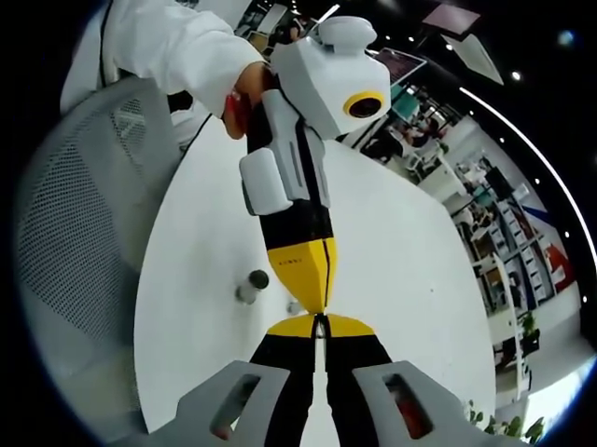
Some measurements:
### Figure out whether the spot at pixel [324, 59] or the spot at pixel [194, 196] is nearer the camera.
spot at pixel [324, 59]

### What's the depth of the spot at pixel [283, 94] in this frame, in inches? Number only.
3.7

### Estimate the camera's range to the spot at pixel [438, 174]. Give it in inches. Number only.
109.3

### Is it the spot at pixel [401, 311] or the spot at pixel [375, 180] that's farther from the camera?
spot at pixel [375, 180]

